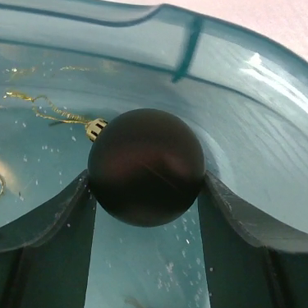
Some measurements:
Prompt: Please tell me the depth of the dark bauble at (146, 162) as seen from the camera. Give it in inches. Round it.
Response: around 5 inches

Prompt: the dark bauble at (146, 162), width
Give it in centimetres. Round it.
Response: around 5 centimetres

